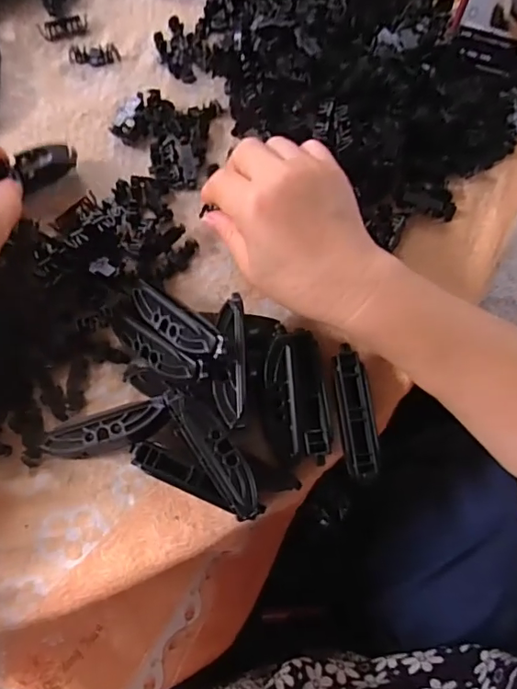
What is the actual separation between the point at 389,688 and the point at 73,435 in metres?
0.246

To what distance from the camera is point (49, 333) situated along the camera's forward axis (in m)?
0.311

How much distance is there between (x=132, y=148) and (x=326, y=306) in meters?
0.182

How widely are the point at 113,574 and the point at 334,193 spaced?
245 millimetres

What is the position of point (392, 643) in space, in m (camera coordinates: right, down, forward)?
(0.111, 0.250, 0.405)

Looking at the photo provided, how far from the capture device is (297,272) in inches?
11.41

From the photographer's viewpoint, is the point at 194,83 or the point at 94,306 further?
the point at 194,83

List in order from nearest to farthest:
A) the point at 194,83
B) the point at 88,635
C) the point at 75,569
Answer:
the point at 75,569
the point at 88,635
the point at 194,83

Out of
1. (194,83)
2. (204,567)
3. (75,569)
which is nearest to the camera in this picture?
(75,569)

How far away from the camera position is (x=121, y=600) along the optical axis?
0.302 metres

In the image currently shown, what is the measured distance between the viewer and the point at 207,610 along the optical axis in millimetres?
337

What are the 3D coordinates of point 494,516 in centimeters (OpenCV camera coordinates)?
(16.1, 12.0, 35.0)

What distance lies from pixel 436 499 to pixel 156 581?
0.218 meters

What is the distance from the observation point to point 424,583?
392 mm

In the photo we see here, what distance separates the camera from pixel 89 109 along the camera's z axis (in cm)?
37.1

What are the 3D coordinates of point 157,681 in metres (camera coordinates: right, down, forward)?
(-0.068, 0.225, 0.311)

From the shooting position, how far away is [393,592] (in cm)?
41.3

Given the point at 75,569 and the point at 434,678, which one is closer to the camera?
the point at 75,569

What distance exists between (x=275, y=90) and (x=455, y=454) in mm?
284

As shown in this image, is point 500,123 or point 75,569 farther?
point 500,123

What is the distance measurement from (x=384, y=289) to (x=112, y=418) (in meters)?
0.169

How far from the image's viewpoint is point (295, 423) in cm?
29.3

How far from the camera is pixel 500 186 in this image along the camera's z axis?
1.232 feet
